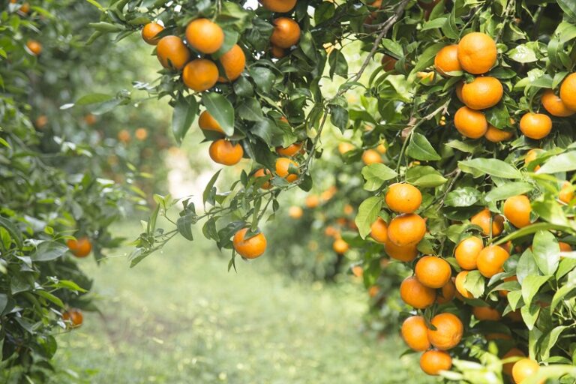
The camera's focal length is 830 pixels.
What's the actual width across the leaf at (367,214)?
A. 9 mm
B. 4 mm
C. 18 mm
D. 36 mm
D. 36 mm
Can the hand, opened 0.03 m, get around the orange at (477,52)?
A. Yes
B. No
B. No
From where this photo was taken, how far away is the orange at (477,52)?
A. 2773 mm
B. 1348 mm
B. 1348 mm
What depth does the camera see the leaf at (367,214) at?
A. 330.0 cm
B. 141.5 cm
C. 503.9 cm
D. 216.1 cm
B. 141.5 cm
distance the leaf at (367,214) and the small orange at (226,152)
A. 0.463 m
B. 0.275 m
B. 0.275 m
